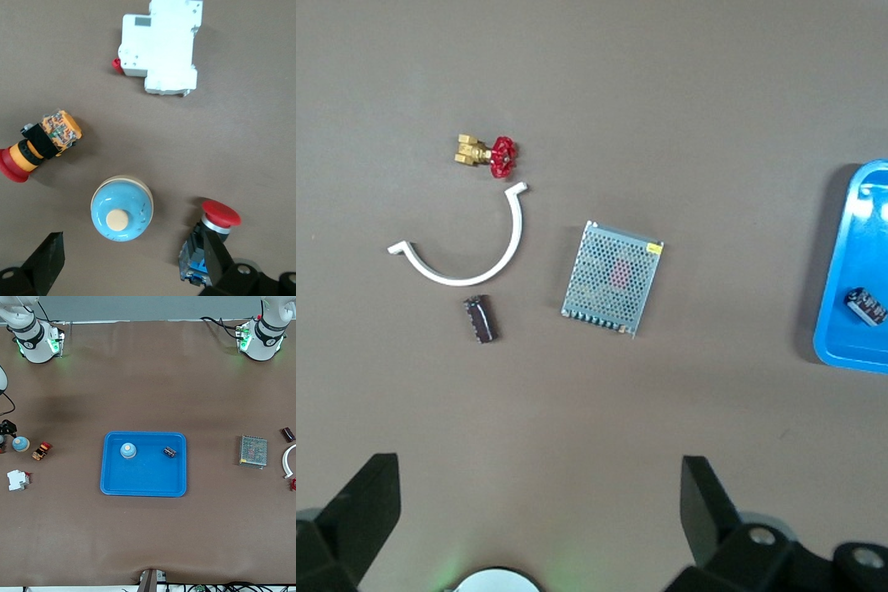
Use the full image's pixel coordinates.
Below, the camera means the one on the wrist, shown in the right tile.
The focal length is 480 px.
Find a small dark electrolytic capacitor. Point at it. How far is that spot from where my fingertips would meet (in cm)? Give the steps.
Where the fingertips would meet: pixel (539, 481), depth ≈ 16.4 cm
Small dark electrolytic capacitor: pixel (865, 306), depth ≈ 60.7 cm
Forward = object depth - fingertip depth = 60.7 - 16.4 = 44.3 cm
Right of the fingertips ≈ 38.8 cm
Down from the fingertips ≈ -5.5 cm
Straight-line distance = √(forward² + right² + down²) = √(44.3² + 38.8² + (-5.5)²) = 59.1 cm
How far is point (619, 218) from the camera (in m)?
0.627
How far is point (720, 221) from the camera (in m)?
0.623
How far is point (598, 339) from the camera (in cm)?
65.5
